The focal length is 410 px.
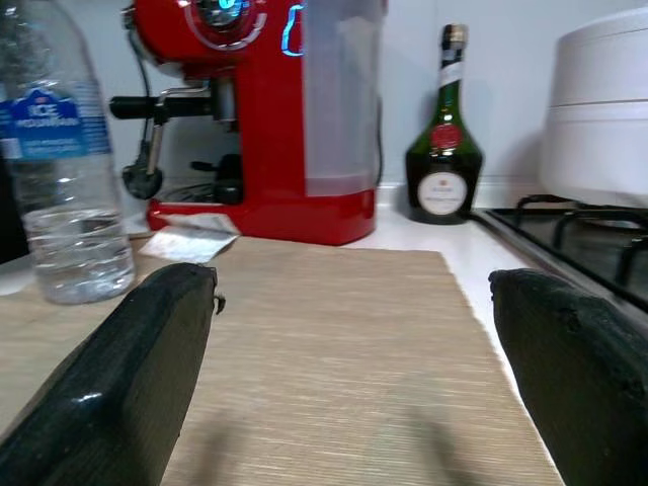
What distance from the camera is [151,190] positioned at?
46.4cm

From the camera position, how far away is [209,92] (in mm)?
450

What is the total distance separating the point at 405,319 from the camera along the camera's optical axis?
0.25 metres

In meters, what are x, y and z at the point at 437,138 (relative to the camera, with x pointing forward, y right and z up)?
(0.492, 0.137, 0.120)

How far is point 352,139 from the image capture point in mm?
413

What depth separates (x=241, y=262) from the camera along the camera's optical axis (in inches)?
14.17

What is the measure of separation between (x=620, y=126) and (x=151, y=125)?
1.497ft

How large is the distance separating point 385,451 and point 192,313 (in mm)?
102

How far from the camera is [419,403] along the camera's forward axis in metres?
0.17

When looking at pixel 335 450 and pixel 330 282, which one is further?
pixel 330 282

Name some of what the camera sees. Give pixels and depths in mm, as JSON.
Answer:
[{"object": "dark green wine bottle", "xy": [443, 141], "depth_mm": 489}, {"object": "small paper slip", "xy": [191, 241], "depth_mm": 391}]

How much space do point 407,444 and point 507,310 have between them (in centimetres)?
8.3

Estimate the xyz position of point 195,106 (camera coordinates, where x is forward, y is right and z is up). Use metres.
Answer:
(0.458, -0.142, 0.147)

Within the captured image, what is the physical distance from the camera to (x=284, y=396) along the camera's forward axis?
17.9 cm

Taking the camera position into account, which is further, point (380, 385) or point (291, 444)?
point (380, 385)

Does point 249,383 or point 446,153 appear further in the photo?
point 446,153

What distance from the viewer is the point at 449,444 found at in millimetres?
150

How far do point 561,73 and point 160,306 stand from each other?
0.48 metres
